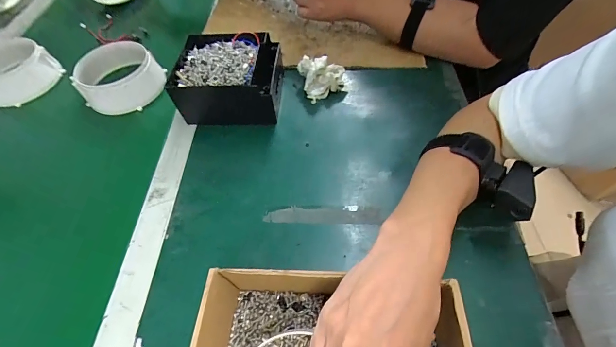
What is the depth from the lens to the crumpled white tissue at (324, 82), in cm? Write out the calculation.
Edges: (297, 69), (345, 69)
Actual size across the line of sight ≈ 7.4 cm
Size in pixels = 345 − 297 = 48 px
Focal length ≈ 310 px
Depth = focal length × actual size / size in pixels = 310 × 7.4 / 48 = 47.8 cm
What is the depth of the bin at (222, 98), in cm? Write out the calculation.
Edges: (167, 79), (282, 78)
Actual size across the line of sight ≈ 17.5 cm
Size in pixels = √((282 − 167)² + (79 − 78)²) = 115 px
Depth = focal length × actual size / size in pixels = 310 × 17.5 / 115 = 47.2 cm
